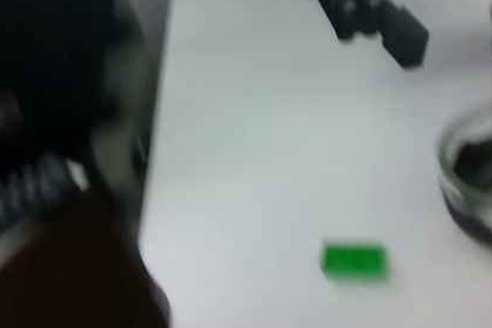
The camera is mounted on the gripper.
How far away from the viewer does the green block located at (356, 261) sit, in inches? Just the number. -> 14.8
